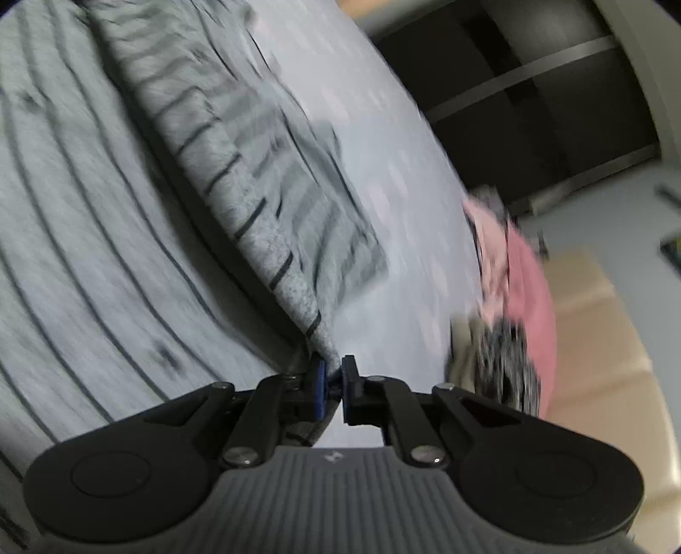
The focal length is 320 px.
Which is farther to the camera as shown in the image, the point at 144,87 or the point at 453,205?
the point at 453,205

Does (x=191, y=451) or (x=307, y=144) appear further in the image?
(x=307, y=144)

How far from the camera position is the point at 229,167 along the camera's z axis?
0.420ft

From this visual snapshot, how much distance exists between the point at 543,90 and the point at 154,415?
2.479 metres

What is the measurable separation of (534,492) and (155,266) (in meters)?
0.155

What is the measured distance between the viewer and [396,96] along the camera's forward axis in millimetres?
867

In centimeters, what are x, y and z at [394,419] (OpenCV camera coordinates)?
(1.4, 3.2, 7.2)

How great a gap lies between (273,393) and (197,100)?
13.6 centimetres

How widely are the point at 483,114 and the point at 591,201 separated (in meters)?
1.024

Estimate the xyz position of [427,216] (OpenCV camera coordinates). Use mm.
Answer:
(172, -138, 584)

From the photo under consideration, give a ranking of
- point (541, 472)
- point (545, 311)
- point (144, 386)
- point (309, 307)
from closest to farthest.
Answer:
point (541, 472) → point (144, 386) → point (309, 307) → point (545, 311)

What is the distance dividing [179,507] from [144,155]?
16.2 cm

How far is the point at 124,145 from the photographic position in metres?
0.126

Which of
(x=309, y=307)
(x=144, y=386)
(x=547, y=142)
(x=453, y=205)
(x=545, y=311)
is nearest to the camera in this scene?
(x=144, y=386)

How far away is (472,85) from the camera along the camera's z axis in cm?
169.3

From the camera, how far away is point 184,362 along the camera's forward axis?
0.126 m

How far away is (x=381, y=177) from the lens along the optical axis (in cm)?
44.4

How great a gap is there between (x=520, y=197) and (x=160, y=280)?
7.787 ft

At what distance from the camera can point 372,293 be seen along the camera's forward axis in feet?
0.998

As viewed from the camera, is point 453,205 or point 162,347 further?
point 453,205

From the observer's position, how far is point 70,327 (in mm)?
88

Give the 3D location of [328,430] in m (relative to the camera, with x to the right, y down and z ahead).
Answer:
(-0.006, 0.094, 0.195)

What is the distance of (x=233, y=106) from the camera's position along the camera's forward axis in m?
0.191
